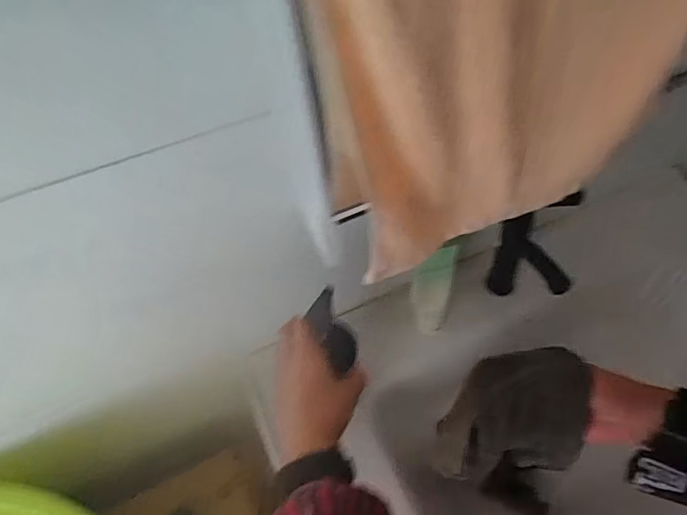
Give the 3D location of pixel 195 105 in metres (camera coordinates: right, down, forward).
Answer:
(-0.168, -0.173, 0.599)

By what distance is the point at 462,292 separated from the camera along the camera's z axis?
0.731 meters

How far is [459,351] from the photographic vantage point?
745mm

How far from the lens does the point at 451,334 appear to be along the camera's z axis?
0.745 metres

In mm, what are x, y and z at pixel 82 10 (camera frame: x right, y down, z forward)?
(-250, -237, 518)

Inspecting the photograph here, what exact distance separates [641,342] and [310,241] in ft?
1.737

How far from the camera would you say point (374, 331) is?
0.724 meters

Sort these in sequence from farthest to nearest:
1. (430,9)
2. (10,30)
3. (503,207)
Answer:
(10,30) > (503,207) > (430,9)

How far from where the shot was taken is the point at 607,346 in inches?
28.24

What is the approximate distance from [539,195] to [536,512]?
1.403 ft

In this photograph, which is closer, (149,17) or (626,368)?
(149,17)

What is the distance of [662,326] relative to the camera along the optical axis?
0.705m

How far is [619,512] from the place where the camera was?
1.854 feet

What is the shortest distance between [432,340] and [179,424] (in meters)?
0.400

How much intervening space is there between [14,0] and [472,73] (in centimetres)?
47.1

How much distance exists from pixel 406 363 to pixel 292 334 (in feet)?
0.937

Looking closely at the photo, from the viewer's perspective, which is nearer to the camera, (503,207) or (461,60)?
(461,60)

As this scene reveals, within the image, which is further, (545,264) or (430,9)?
(545,264)

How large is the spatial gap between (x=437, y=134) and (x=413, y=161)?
0.98 inches

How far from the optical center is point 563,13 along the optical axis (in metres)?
0.325

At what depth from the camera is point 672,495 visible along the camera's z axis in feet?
1.322

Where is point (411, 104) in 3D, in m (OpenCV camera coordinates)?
(0.044, -0.096, 0.319)

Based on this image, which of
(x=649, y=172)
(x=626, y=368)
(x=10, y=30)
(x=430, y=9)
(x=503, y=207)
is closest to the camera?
(x=430, y=9)
